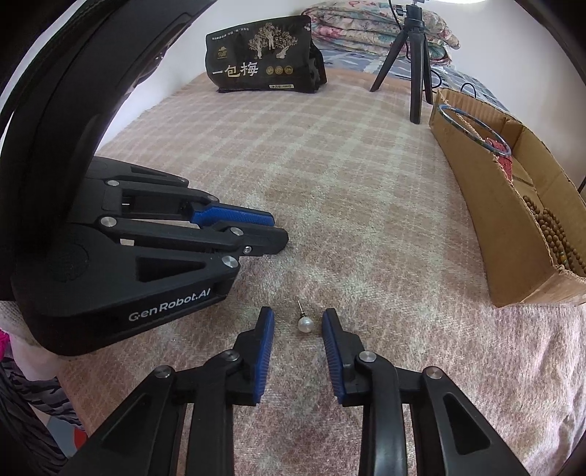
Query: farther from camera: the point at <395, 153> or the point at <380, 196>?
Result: The point at <395, 153>.
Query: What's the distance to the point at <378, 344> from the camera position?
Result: 10.9 cm.
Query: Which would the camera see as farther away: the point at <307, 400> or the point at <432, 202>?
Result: The point at <432, 202>.
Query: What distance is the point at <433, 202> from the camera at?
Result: 15.6 cm.
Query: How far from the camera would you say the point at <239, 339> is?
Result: 8.7 cm.
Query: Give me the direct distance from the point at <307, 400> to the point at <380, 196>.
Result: 14.9 cm.
